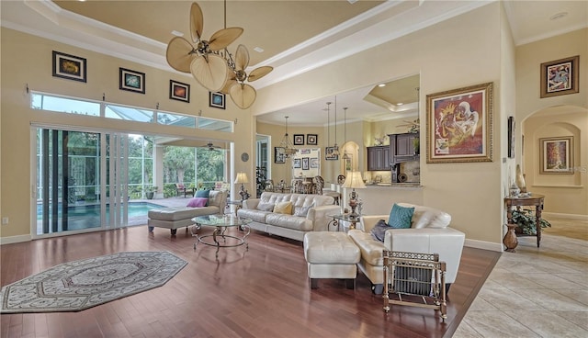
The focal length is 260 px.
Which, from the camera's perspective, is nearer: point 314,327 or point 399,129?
point 314,327

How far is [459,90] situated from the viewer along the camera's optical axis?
4.48 meters

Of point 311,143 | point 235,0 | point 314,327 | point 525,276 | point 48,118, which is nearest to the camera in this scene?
point 314,327

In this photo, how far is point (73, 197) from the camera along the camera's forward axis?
5.72 meters

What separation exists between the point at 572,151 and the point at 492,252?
5.69 m

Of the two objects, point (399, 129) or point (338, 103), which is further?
point (399, 129)

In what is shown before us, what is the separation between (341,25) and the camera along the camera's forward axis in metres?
5.17

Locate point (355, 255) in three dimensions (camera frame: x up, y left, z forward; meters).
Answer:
(-0.97, -0.68, 2.88)

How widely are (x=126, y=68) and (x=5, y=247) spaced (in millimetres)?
4231

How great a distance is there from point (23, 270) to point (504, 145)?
749 cm

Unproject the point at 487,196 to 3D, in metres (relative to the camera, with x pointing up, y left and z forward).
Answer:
(-0.45, -3.19, 4.25)

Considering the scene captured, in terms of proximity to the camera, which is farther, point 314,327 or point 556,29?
point 556,29

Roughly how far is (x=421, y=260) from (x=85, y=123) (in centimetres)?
676

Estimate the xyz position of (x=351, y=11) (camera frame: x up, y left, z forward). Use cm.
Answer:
(287, -104, 470)

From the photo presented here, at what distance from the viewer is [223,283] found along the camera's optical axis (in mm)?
3080

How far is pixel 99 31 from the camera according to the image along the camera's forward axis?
5.27 meters

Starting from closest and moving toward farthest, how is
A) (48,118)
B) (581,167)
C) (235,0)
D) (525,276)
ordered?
(525,276) < (235,0) < (48,118) < (581,167)

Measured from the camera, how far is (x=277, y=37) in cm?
562

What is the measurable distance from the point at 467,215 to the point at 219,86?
447cm

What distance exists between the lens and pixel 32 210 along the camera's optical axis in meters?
5.05

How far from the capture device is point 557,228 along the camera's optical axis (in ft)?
19.2

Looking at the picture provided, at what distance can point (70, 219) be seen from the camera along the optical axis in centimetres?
568

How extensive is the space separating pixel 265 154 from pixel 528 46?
8.88 meters
